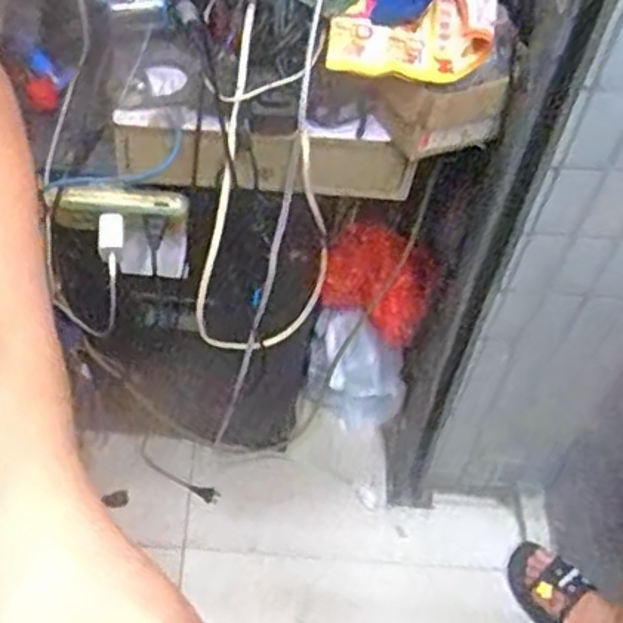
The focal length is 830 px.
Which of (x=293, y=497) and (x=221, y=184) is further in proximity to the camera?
(x=293, y=497)

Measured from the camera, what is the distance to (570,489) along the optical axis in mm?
1455

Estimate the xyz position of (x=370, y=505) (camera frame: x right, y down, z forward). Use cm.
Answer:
(10.1, 33.6, 147.3)

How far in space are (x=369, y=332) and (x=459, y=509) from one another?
35.8 centimetres

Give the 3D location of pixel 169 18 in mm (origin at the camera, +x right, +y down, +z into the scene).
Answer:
(-158, -327, 900)

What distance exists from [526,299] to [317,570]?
58.6 centimetres

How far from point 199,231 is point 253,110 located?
20.5 cm

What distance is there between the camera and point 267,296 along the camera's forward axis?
1076 mm

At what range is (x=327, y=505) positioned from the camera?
58.86 inches

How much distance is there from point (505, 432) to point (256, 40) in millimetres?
744

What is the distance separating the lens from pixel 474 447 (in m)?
1.370

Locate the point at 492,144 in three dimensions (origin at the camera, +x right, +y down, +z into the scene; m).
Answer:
(0.207, -0.193, 0.962)

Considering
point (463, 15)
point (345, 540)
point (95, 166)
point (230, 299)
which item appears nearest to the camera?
point (463, 15)

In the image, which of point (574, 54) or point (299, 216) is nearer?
point (574, 54)

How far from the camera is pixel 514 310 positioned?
3.846ft

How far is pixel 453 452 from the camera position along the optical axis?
4.566 feet

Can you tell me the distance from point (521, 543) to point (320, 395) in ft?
1.399

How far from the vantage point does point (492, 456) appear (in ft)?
4.478

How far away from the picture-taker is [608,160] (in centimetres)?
91.8

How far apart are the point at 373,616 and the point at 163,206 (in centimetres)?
77.3

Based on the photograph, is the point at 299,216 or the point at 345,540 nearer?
the point at 299,216

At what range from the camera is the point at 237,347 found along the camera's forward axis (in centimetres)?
112.9

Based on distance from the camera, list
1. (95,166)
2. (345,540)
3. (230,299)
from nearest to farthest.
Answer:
(95,166)
(230,299)
(345,540)
